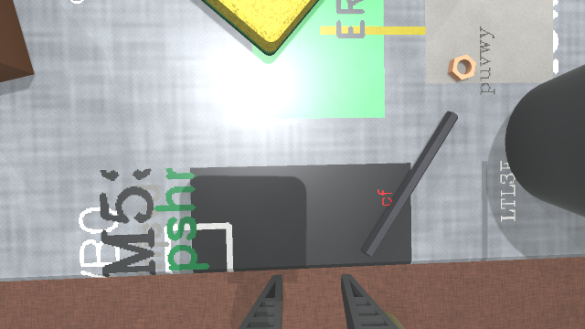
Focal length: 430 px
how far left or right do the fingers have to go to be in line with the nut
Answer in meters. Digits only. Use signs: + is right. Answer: 0.068
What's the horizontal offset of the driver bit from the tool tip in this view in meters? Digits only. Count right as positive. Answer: 0.042
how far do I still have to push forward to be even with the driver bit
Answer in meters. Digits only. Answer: 0.014
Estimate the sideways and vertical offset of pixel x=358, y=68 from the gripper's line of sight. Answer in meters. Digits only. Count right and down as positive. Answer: 0.021, -0.084
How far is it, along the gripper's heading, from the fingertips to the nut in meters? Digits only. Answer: 0.036
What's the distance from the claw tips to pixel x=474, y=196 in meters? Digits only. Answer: 0.082
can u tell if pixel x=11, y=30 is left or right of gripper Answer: left
